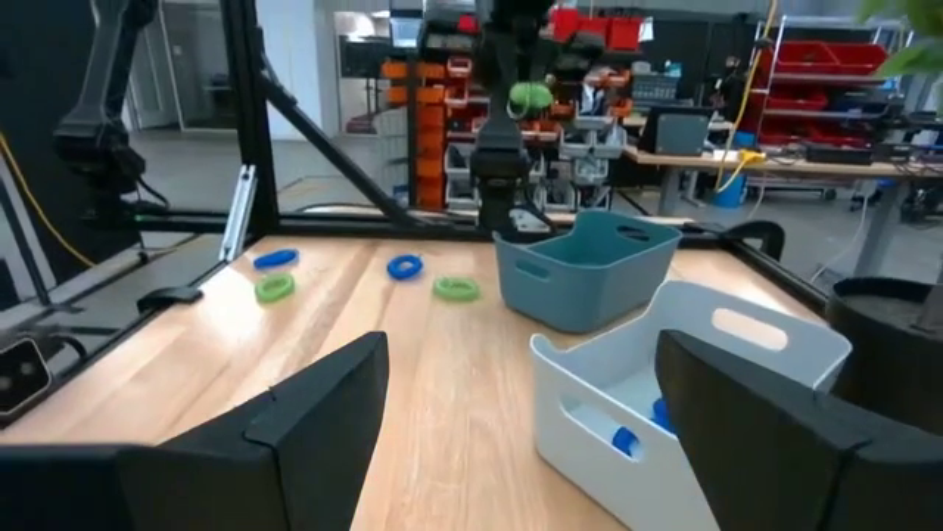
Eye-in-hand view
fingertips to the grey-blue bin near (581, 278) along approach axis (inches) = 12.4
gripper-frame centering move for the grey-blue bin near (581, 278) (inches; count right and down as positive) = +3.5, +4.3
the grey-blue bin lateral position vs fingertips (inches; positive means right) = +3.5
